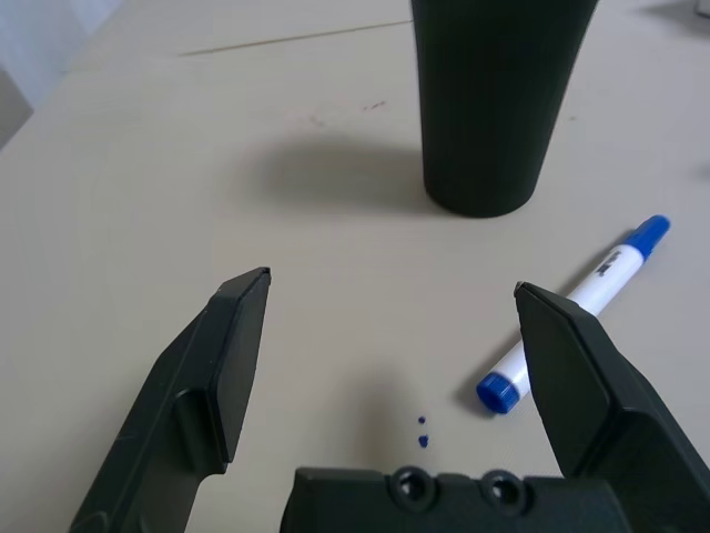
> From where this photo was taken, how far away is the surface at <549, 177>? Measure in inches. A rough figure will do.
9 inches
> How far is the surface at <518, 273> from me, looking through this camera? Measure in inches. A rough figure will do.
8 inches
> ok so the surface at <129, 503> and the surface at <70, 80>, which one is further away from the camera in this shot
the surface at <70, 80>
